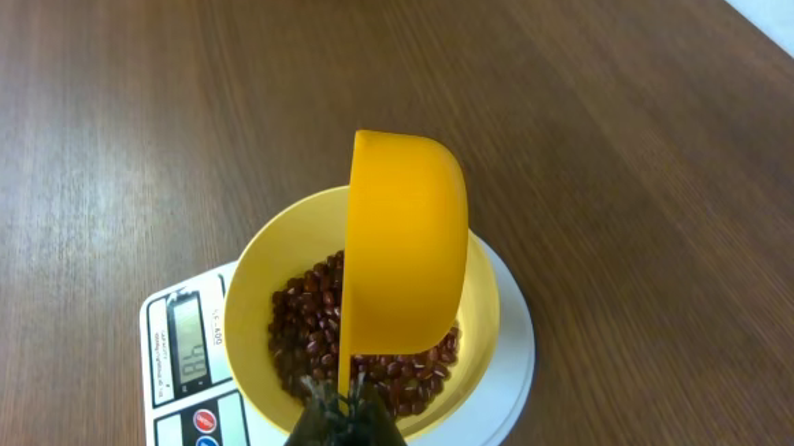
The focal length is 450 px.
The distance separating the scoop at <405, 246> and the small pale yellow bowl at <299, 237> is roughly 131 millimetres.
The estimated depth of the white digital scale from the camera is 234 millimetres.
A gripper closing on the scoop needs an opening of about 29 millimetres.
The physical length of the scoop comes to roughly 56 millimetres.
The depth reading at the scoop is 101 millimetres.
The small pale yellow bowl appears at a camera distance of 226 millimetres.
